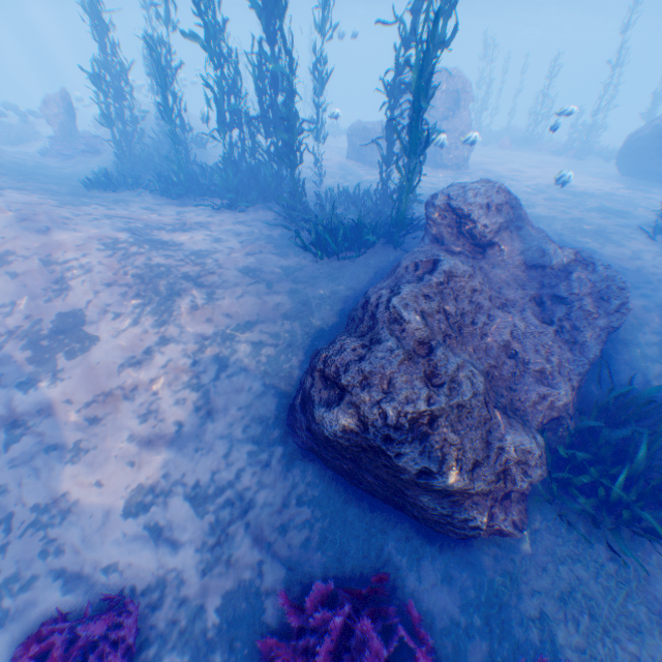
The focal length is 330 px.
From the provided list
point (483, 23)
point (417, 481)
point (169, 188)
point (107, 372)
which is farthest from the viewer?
point (483, 23)

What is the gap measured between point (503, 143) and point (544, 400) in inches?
1062

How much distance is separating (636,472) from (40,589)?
7.99 metres

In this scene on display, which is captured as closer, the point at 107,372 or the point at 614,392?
the point at 614,392

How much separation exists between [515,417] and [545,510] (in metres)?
1.38

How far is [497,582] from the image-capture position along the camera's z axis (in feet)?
13.2

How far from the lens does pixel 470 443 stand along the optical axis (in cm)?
395

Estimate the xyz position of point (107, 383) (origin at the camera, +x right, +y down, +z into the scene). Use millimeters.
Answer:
(-3697, 862, 5465)

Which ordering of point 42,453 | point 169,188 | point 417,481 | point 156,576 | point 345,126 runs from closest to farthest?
point 417,481
point 156,576
point 42,453
point 169,188
point 345,126

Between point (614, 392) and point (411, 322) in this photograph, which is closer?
point (411, 322)

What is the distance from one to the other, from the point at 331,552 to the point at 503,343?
3.97 meters

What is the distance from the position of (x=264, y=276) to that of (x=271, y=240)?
1942mm

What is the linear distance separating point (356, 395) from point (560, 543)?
336 centimetres

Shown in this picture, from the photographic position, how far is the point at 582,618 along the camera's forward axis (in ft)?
12.2

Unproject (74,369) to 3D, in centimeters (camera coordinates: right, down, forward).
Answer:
(-432, 65, 559)

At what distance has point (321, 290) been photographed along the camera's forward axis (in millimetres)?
7105

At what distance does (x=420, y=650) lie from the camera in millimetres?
3496

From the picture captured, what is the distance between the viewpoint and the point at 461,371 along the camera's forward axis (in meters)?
4.28

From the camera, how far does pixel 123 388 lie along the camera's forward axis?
5.44 metres

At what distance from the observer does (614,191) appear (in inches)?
580

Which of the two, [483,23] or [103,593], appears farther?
[483,23]

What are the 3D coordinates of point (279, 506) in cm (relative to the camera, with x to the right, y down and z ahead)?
(-74, 253, 478)

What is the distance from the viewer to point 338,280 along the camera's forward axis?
7.34 m
